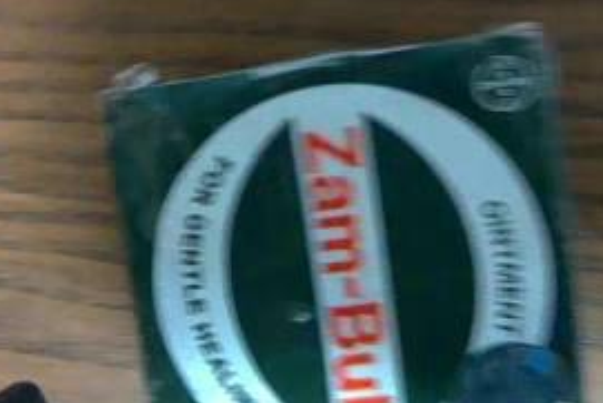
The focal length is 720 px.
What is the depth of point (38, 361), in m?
0.131
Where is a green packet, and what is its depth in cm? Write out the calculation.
Position in the image: (339, 179)
Edges: (136, 291), (563, 244)
Size in pixels = sqrt((563 - 136)^2 + (291 - 244)^2) = 430 px
Physical size: about 6.0 cm
Distance from the camera = focal length * physical size / size in pixels = 720 * 6.0 / 430 = 10.0 cm
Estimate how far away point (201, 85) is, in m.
0.099
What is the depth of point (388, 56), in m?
0.098
